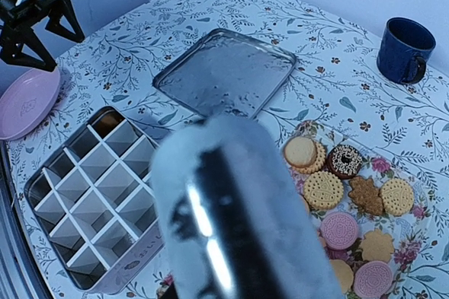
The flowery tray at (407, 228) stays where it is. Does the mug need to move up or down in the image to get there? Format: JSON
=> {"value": "down"}
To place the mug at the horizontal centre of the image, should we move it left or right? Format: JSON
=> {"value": "left"}
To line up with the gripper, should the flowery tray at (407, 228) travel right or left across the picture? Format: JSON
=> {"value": "left"}
